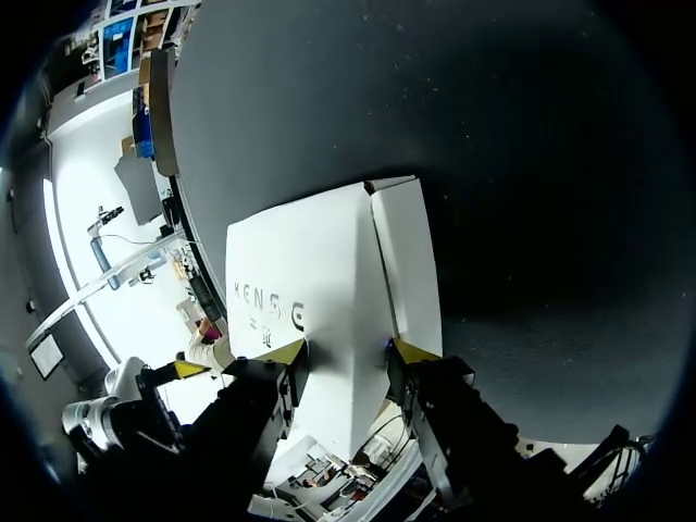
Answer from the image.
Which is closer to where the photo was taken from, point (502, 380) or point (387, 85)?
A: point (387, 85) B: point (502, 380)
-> A
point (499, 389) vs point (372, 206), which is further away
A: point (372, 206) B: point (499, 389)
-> B
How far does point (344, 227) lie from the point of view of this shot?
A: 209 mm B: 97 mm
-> B
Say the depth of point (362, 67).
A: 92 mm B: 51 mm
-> A
